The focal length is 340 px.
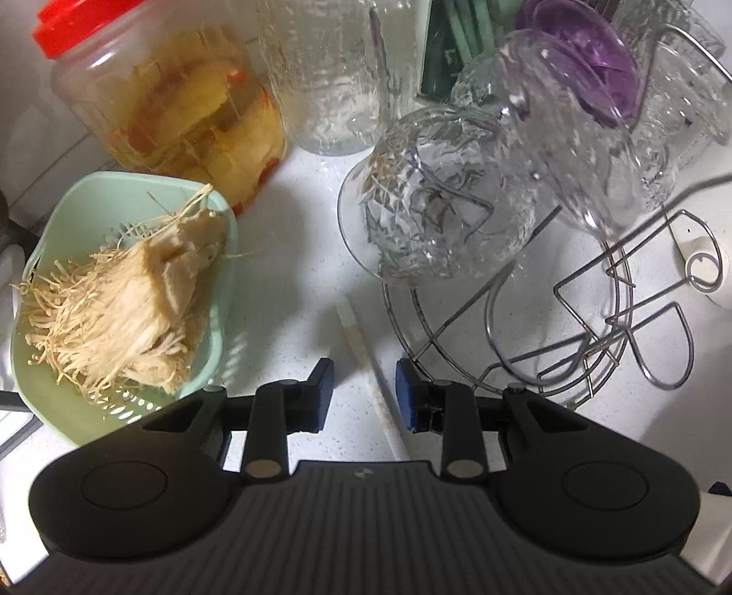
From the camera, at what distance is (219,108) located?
13.6 cm

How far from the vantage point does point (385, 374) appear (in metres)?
0.171

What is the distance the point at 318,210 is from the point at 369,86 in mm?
79

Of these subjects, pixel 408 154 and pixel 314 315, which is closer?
pixel 408 154

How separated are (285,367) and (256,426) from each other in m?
0.100

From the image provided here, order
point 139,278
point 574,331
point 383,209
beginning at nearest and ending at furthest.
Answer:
1. point 139,278
2. point 383,209
3. point 574,331

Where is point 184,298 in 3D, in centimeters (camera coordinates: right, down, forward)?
(-5.4, 0.3, 9.3)

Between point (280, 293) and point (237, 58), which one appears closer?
point (237, 58)

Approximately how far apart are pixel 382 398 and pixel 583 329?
12.7 centimetres

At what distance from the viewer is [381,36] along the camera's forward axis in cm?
11.5

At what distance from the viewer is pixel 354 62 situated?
12.8 cm

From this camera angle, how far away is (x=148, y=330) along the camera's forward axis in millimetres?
84

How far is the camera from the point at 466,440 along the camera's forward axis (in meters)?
0.069

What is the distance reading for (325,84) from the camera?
0.142 metres

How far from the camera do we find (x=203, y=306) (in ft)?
0.346

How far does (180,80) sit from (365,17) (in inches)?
3.29

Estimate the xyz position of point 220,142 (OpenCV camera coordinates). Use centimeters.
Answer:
(-7.2, -7.3, 14.9)

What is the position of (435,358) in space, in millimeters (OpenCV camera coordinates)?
(37, 36, 173)

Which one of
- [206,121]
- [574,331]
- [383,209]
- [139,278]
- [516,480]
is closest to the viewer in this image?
[516,480]

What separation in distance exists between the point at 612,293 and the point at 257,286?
22.1 centimetres

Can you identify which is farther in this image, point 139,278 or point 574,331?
point 574,331

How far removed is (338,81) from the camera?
0.139 meters
